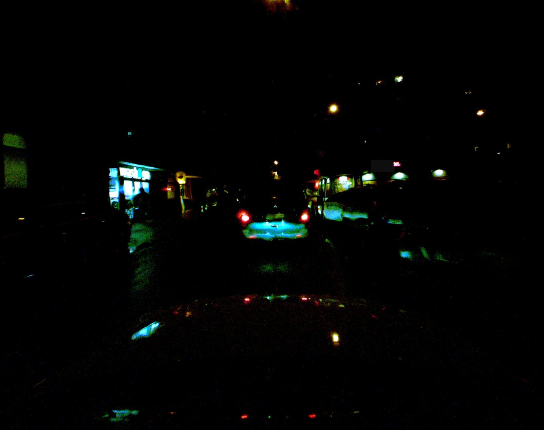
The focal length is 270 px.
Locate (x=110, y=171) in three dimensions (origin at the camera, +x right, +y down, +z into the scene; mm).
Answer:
(-7800, -2059, 12924)

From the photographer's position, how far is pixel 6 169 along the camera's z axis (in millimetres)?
8197

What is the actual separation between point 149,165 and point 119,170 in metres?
1.69

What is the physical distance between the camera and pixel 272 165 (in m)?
6.89

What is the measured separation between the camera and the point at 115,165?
42.1 ft

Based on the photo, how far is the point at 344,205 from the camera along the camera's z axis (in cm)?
926

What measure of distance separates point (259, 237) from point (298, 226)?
1.07 meters

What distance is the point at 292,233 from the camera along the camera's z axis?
7010 millimetres

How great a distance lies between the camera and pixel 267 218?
23.2 feet

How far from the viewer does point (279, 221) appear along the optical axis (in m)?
7.06

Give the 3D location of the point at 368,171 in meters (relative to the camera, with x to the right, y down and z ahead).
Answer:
(13.89, -6.07, 37.87)

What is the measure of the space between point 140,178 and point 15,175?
283 inches

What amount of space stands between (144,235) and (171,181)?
10.8 meters

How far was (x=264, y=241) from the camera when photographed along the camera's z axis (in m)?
7.10

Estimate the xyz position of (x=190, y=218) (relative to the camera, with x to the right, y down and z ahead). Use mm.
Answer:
(-5209, 184, 17273)

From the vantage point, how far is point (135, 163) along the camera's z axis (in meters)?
13.1
